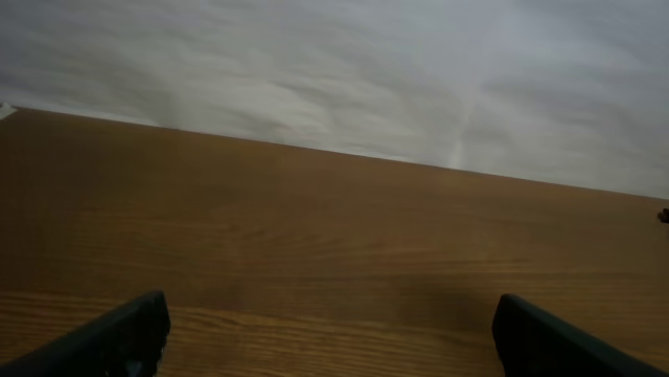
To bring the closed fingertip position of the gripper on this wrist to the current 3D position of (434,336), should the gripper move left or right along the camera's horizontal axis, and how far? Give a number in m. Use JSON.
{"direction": "right", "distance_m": 0.101}

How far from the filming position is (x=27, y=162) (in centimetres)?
46.1

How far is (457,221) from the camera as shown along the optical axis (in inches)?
19.74

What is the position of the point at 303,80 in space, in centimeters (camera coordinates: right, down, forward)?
(-4.0, -18.9, 58.5)

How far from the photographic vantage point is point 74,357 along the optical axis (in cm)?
6.7

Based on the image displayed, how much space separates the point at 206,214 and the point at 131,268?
0.111 m

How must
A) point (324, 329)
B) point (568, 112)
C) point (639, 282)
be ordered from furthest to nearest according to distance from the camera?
1. point (568, 112)
2. point (639, 282)
3. point (324, 329)

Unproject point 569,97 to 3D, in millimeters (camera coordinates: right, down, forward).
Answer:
(432, -163, 599)

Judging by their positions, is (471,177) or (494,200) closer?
(494,200)

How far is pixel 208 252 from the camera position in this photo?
0.370 m

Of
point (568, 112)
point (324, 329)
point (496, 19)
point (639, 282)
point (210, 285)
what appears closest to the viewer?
point (324, 329)

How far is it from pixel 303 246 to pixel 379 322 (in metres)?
0.126

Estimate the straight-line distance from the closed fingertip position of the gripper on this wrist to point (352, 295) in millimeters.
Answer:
264

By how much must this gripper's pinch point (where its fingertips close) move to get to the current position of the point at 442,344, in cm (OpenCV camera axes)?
(10.7, 10.8, 21.7)

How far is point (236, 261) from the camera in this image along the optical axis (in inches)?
14.38

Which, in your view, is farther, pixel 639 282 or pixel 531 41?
pixel 531 41

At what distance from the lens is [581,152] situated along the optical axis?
0.653 meters

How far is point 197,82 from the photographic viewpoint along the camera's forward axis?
582 mm

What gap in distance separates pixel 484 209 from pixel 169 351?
0.481 meters

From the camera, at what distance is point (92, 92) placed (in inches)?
23.09

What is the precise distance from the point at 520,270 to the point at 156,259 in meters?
0.428

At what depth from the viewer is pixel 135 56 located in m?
0.556

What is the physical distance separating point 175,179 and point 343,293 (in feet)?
0.974

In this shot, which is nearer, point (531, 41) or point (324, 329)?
point (324, 329)

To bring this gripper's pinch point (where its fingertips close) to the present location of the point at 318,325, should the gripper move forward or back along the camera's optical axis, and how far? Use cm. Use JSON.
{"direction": "forward", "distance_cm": 21.5}

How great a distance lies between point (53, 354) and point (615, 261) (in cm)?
62.1

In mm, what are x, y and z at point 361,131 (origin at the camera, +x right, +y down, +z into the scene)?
(64, -108, 634)
